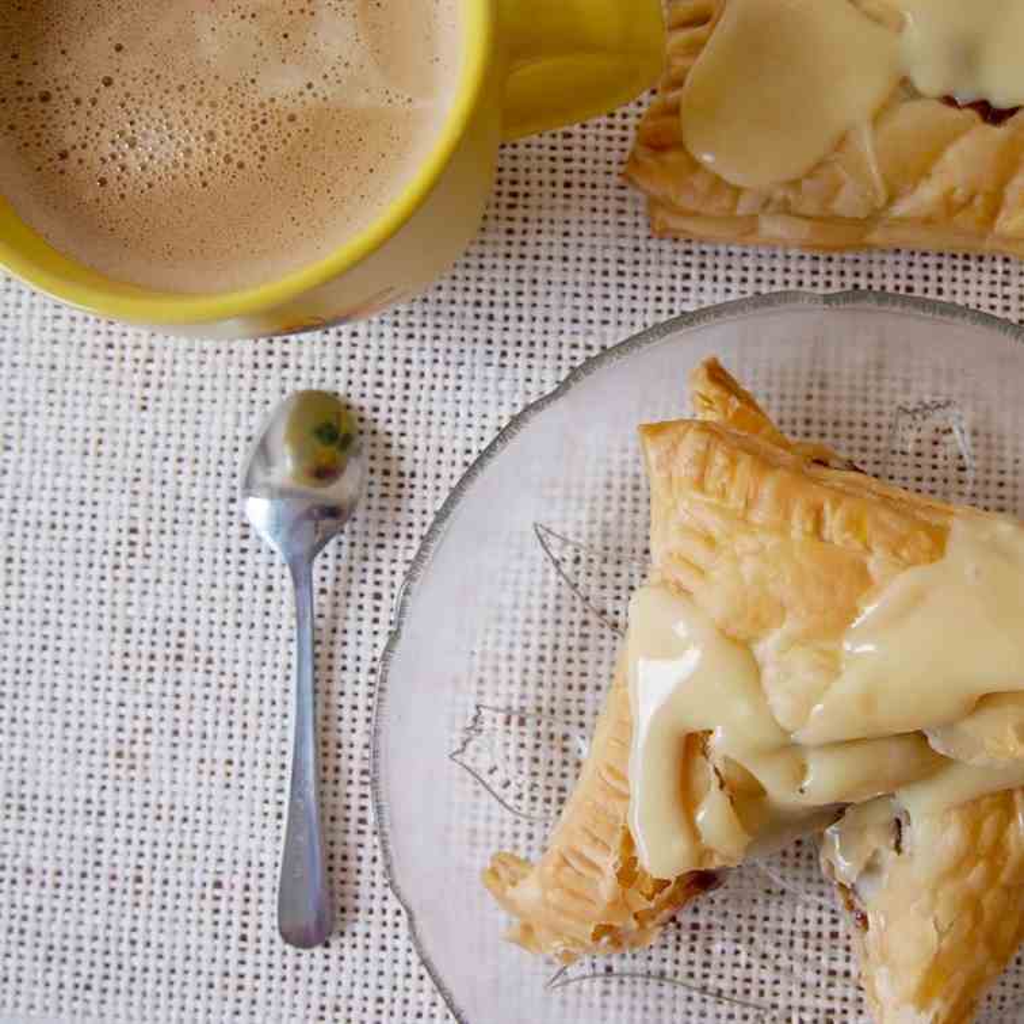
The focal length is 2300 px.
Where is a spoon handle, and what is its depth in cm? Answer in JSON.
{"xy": [305, 797], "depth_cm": 51.9}
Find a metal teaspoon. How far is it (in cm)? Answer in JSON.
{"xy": [300, 530], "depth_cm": 51.9}
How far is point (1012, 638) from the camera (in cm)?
44.3
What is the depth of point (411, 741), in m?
0.509
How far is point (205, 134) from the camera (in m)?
0.452
